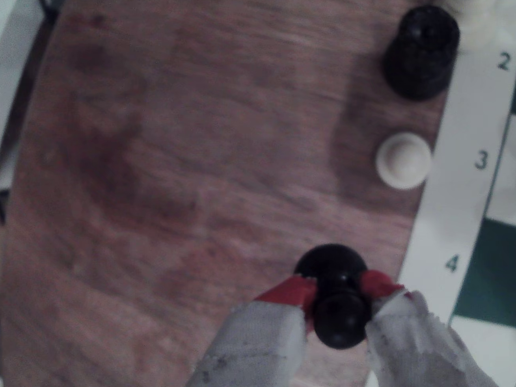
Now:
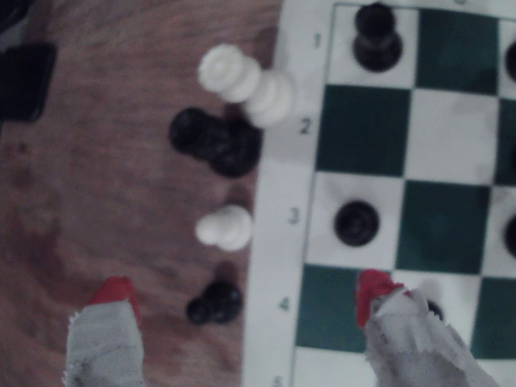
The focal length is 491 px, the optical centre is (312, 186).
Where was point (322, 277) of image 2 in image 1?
[500, 237]
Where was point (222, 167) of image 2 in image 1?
[407, 85]
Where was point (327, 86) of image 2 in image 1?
out of view
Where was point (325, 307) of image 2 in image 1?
[494, 272]
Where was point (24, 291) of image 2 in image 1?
[65, 207]
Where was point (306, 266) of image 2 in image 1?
[484, 221]
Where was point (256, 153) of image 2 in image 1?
[449, 77]
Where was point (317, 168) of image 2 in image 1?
[513, 111]
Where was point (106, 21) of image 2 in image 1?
out of view
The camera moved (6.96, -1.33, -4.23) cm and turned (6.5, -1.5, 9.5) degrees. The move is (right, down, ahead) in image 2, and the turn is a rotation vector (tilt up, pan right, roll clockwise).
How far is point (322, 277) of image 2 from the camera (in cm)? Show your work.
Match in image 1: (500, 237)
Lens distortion: too large to triangulate
Depth ≈ 20.0 cm
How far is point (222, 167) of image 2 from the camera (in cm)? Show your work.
Match in image 1: (407, 85)
Lens distortion: small
Corrected for the turn = (407, 85) rotated by (-6.5, 1.5, -9.5) degrees = (405, 126)
Disparity in x = 405 - 222 = 183 px
Pixels from centre = 405 - 312 = 93 px
Depth = (focal length · move right - pixels from centre · move ahead) / disparity = (491 · 6.96 - 93 · (-4.23)) / 183 = (3417.36 - (-393.39)) / 183 = 3810.75 / 183 = 20.8 cm
